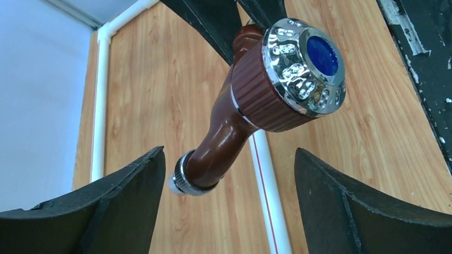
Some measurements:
With y measured upward from the image's bottom edge, is the y of the blue cap near (320, 52) less than the y of the brown faucet? Answer: no
Which border of the image, right or left, is farther from the blue cap near (320, 52)? Answer: left
If someone accidentally deleted half the image and the blue cap near (320, 52) survived, which half went, left or right? Answer: left
